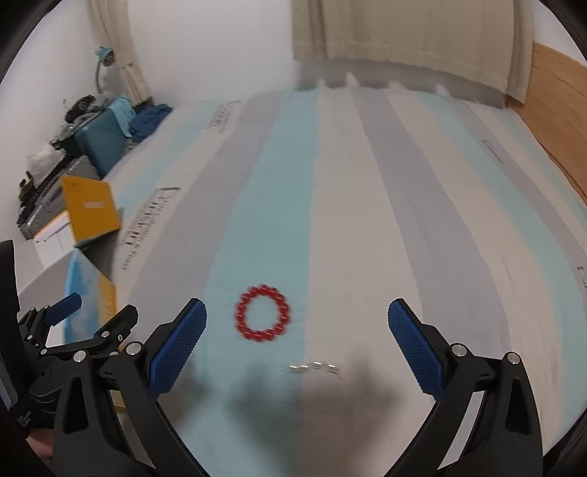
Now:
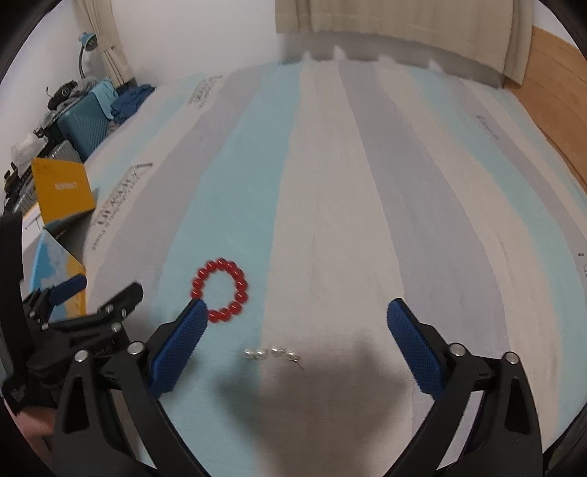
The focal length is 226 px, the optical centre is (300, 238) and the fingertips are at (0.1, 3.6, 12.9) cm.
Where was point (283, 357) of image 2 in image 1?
[324, 369]
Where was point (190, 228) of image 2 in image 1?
[228, 254]
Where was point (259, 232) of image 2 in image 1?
[295, 260]
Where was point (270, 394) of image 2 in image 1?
[313, 401]
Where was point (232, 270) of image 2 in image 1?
[273, 295]
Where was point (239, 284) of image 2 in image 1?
[281, 308]
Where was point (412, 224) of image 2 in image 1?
[427, 249]
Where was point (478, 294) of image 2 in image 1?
[484, 308]
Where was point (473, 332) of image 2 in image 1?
[480, 341]
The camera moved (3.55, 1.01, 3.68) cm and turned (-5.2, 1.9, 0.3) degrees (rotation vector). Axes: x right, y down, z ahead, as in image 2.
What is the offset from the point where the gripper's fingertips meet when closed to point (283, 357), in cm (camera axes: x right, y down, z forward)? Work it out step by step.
Same point in image 1: (324, 369)
Lens distortion: too large to triangulate
Estimated depth ≈ 19.2 cm
Right of the camera ≈ -1.6 cm
Down from the camera ≈ 11.2 cm
Offset = (right, down, depth) - fingertips = (-1.6, 11.2, 19.2) - (0.1, 3.6, 12.9) = (-1.7, 7.6, 6.3) cm
Is that point where the fingertips would close? no
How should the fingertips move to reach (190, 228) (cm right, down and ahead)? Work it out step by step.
Same point in image 1: (228, 254)
Lens distortion: too large to triangulate
Estimated depth ≈ 29.9 cm
Right of the camera ≈ -15.8 cm
Down from the camera ≈ -1.6 cm
Offset = (right, down, depth) - fingertips = (-15.8, -1.6, 29.9) - (0.1, 3.6, 12.9) = (-15.9, -5.2, 17.0) cm
Is that point where the fingertips would close? no
